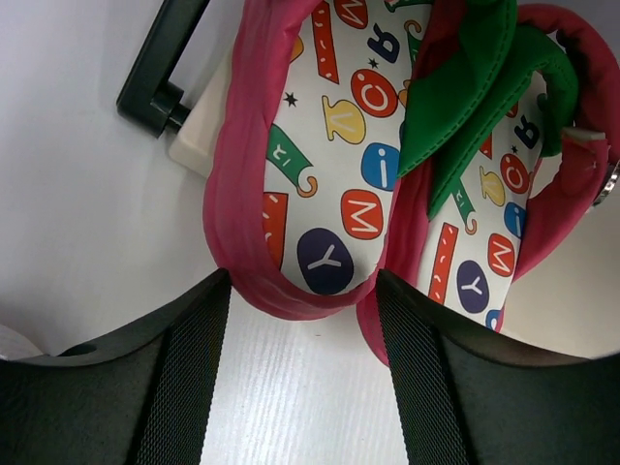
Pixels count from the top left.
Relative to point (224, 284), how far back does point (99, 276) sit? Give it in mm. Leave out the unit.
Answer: 30
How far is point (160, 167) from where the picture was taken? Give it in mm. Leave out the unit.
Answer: 189
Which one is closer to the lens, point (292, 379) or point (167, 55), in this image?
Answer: point (167, 55)
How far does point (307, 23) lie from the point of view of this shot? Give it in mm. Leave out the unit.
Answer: 163
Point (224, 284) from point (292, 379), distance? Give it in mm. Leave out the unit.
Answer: 95
